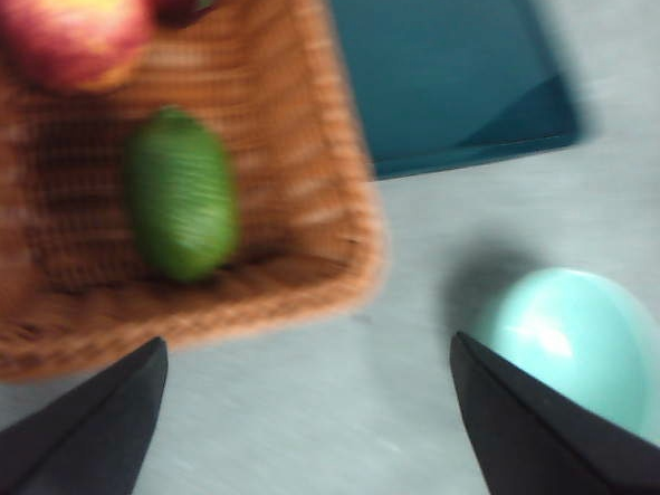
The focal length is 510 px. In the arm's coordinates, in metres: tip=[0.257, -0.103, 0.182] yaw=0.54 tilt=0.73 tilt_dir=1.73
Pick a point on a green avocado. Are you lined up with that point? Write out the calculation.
Green avocado: at (177, 170)
Spot straight below the gripper: (215, 372)
Error right in the image ≈ -0.032 m
Error up in the image ≈ 0.089 m
Image right, in the arm's axes = (cos(yaw), sin(yaw)) = (cos(0.54), sin(0.54)) = (0.858, 0.514)
Image up, in the arm's axes = (-sin(yaw), cos(yaw)) = (-0.514, 0.858)
Move = error right · image right + error up · image up = -0.032 · (0.858, 0.514) + 0.089 · (-0.514, 0.858) = (-0.073, 0.060) m
Target = tip + move = (0.257, -0.103) + (-0.073, 0.060) = (0.184, -0.043) m
Length of the move = √((-0.073)² + 0.060²) = 0.094 m
Lined up (within 0.02 m)? 0.094 ≥ 0.02, so no
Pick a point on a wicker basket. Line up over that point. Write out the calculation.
Wicker basket: at (53, 294)
Spot straight below the gripper: (215, 372)
Error right in the image ≈ -0.083 m
Error up in the image ≈ 0.035 m
Image right, in the arm's axes = (cos(yaw), sin(yaw)) = (cos(0.54), sin(0.54)) = (0.858, 0.514)
Image up, in the arm's axes = (-sin(yaw), cos(yaw)) = (-0.514, 0.858)
Move = error right · image right + error up · image up = -0.083 · (0.858, 0.514) + 0.035 · (-0.514, 0.858) = (-0.089, -0.013) m
Target = tip + move = (0.257, -0.103) + (-0.089, -0.013) = (0.168, -0.116) m
Length of the move = √((-0.089)² + (-0.013)²) = 0.090 m
Lined up before the move (within 0.02 m)? 0.090 ≥ 0.02, so no
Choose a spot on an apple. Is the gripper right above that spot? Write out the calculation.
Apple: at (73, 17)
Spot straight below the gripper: (215, 372)
Error right in the image ≈ -0.079 m
Error up in the image ≈ 0.139 m
Image right, in the arm's axes = (cos(yaw), sin(yaw)) = (cos(0.54), sin(0.54)) = (0.858, 0.514)
Image up, in the arm's axes = (-sin(yaw), cos(yaw)) = (-0.514, 0.858)
Move = error right · image right + error up · image up = -0.079 · (0.858, 0.514) + 0.139 · (-0.514, 0.858) = (-0.139, 0.079) m
Target = tip + move = (0.257, -0.103) + (-0.139, 0.079) = (0.118, -0.024) m
Length of the move = √((-0.139)² + 0.079²) = 0.160 m
Lined up (within 0.02 m)? 0.160 ≥ 0.02, so no
